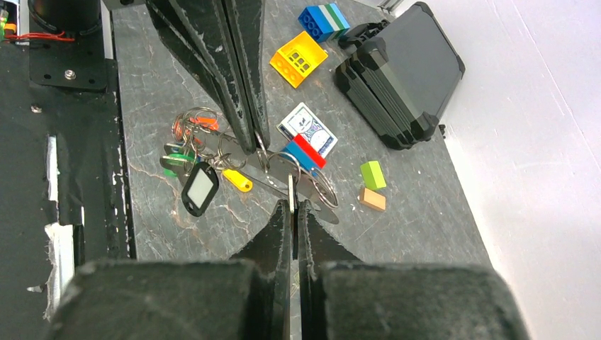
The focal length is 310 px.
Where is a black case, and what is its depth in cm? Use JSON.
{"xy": [397, 78], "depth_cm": 53.8}
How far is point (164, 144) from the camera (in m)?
0.385
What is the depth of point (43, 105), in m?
0.326
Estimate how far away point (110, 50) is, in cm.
39.0
